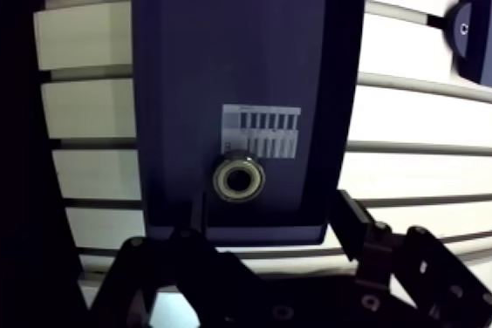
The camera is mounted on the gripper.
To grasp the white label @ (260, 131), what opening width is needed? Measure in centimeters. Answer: Somewhere near 3.5 cm.
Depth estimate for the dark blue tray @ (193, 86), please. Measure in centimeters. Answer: I'd say 20.0 cm.
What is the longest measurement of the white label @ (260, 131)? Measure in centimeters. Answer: Maybe 5.0 cm.
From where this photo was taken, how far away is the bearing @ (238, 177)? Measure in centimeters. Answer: The camera is 22.3 cm from the bearing @ (238, 177).
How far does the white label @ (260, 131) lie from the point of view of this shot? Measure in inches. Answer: It's roughly 8.4 in from the lens.
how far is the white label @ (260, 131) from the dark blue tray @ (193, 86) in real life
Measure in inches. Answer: I'd say 2.0 in.
